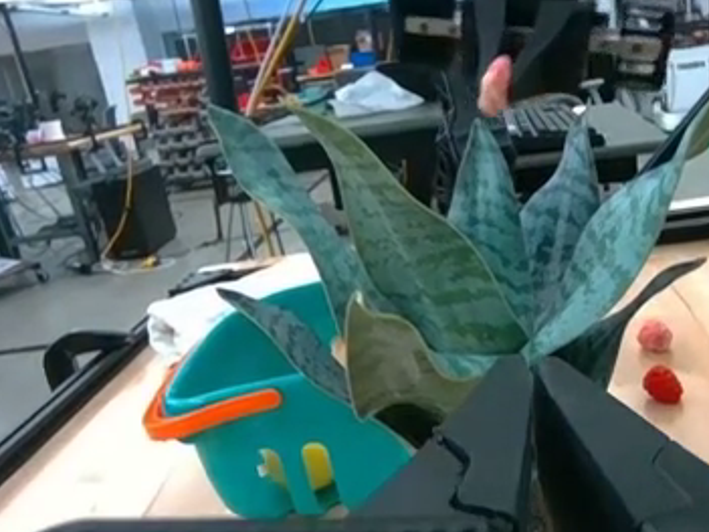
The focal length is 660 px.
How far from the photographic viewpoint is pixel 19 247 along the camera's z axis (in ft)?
15.361

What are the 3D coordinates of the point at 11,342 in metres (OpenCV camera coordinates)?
(-1.601, 0.367, 3.420)

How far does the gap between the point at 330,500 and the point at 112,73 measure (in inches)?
191.65

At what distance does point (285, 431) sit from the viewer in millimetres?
376

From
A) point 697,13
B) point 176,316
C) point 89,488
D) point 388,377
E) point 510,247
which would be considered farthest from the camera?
point 697,13

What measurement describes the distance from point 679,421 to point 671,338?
0.350 ft

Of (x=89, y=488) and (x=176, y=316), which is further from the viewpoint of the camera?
(x=176, y=316)

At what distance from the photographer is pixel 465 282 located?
15.3 centimetres

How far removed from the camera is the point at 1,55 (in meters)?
4.766

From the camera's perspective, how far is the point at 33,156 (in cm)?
432.0

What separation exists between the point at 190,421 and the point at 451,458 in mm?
319

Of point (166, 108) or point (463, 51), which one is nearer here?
point (463, 51)

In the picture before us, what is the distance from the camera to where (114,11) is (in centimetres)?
466.6

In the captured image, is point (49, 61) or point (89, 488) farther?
point (49, 61)

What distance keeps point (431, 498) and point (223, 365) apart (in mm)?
440

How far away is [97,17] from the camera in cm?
468.3

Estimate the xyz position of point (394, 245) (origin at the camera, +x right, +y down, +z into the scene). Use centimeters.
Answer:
(1.0, -0.5, 15.5)

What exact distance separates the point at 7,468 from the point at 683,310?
572mm

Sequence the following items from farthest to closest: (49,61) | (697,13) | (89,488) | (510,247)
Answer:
(49,61), (697,13), (89,488), (510,247)

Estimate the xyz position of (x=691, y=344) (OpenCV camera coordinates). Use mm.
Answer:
(270, 63, 486)

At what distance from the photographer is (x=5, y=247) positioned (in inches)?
176.80

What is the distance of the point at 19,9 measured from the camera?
4.642 metres

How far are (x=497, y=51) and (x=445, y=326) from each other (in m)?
0.278
